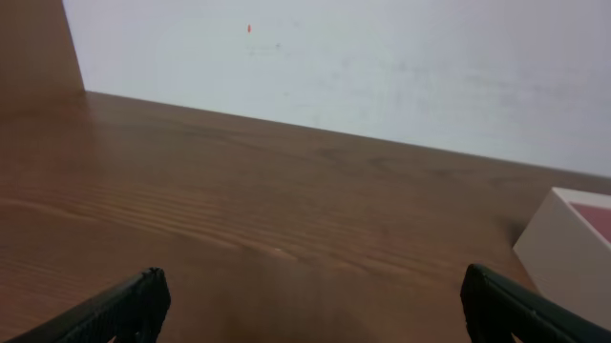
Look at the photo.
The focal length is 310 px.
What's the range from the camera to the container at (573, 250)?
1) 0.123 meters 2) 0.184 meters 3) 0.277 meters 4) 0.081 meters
3)
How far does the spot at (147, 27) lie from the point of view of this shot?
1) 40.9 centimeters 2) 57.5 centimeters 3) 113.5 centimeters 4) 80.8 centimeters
2)
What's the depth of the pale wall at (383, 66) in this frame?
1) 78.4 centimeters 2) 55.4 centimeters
2)
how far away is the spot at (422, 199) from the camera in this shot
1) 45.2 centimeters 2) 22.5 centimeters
1)
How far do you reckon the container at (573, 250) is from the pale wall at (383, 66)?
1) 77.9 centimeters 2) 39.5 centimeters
2)
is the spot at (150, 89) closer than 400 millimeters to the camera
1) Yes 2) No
2)
